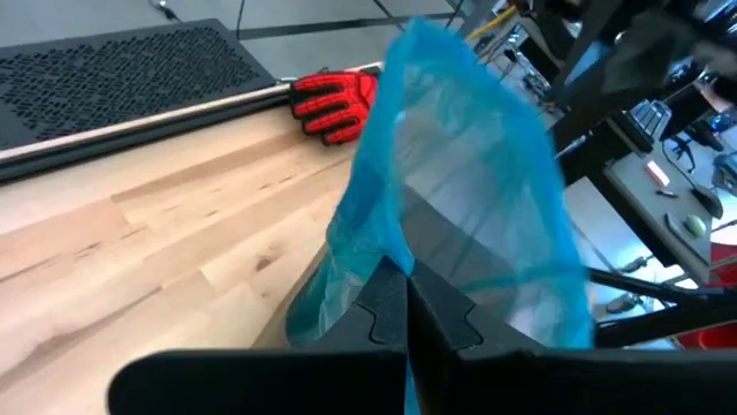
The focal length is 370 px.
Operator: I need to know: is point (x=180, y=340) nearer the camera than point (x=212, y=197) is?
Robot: yes
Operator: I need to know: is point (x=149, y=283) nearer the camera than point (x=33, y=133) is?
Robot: yes
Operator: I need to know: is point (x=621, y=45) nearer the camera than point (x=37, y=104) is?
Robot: yes
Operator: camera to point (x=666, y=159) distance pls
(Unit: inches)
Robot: 48.2
